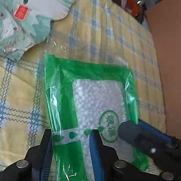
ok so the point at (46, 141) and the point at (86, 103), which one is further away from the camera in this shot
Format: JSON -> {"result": "point at (86, 103)"}
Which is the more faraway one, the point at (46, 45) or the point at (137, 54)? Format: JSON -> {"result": "point at (137, 54)"}
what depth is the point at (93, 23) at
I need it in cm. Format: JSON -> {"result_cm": 20}
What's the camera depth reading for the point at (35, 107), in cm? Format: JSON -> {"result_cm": 13}
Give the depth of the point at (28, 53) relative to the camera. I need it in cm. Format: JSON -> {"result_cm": 13}
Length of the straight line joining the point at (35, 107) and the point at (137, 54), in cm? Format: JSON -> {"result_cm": 20}
